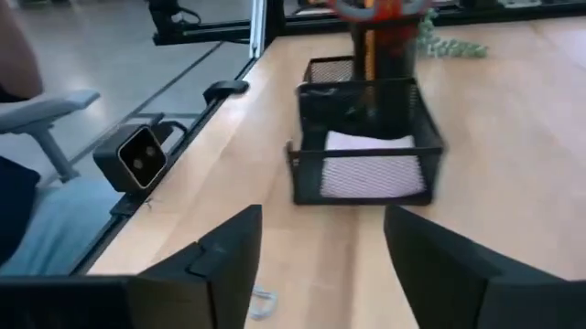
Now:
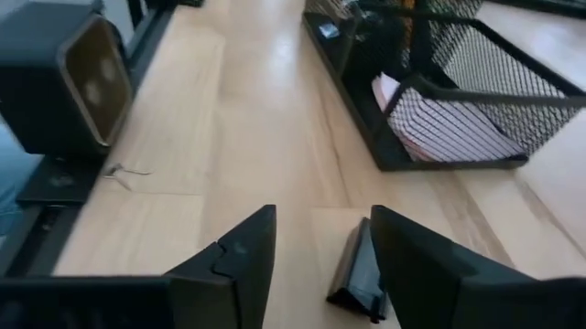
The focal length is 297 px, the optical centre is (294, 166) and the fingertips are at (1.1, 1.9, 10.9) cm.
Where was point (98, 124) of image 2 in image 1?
[139, 179]
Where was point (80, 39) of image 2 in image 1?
[130, 142]
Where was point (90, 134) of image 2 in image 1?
[136, 184]
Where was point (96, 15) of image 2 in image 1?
[143, 127]
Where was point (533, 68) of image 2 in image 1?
[427, 121]
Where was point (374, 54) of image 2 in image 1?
[331, 117]
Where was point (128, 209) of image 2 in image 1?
[147, 220]
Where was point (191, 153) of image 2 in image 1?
[188, 191]
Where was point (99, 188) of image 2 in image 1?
[140, 209]
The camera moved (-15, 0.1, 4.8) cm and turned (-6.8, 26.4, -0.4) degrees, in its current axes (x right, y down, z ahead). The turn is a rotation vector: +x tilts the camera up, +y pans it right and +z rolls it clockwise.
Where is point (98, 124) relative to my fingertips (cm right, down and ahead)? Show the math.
Same point in image 1: (139, 179)
Lens distortion: small
Corrected for the turn = (139, 179) rotated by (6.8, -26.4, 0.4) degrees = (-115, 138)
Disparity in x = -115 - 98 = -213 px
Pixels from centre = -115 - 294 = -409 px
Depth = (focal length * move right - pixels from centre * move ahead) / disparity = (297 * (-15) - (-409) * 4.8) / (-213) = (-4455 - (-1963.2)) / (-213) = -2491.8 / (-213) = 11.7 cm
Right of the camera = (x - centre x) * depth / focal length = (98 - 294) * 11.7 / 297 = -7.7 cm
Down from the camera = (y - centre y) * depth / focal length = (124 - 166) * 11.7 / 297 = -1.7 cm
Offset = (right, down, depth) - fingertips = (-7.7, -1.7, 11.7) - (1.1, 1.9, 10.9) = (-8.8, -3.6, 0.8) cm
Would the fingertips close on that exact spot? no
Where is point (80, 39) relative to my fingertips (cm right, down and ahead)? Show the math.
Same point in image 1: (130, 142)
Lens distortion: small
Corrected for the turn = (130, 142) rotated by (6.8, -26.4, 0.4) degrees = (-144, 79)
Disparity in x = -144 - 80 = -224 px
Pixels from centre = -144 - 294 = -438 px
Depth = (focal length * move right - pixels from centre * move ahead) / disparity = (297 * (-15) - (-438) * 4.8) / (-224) = (-4455 - (-2102.4)) / (-224) = -2352.6 / (-224) = 10.5 cm
Right of the camera = (x - centre x) * depth / focal length = (80 - 294) * 10.5 / 297 = -7.6 cm
Down from the camera = (y - centre y) * depth / focal length = (39 - 166) * 10.5 / 297 = -4.5 cm
Offset = (right, down, depth) - fingertips = (-7.6, -4.5, 10.5) - (1.1, 1.9, 10.9) = (-8.7, -6.4, -0.4) cm
Would the fingertips close on that exact spot? no
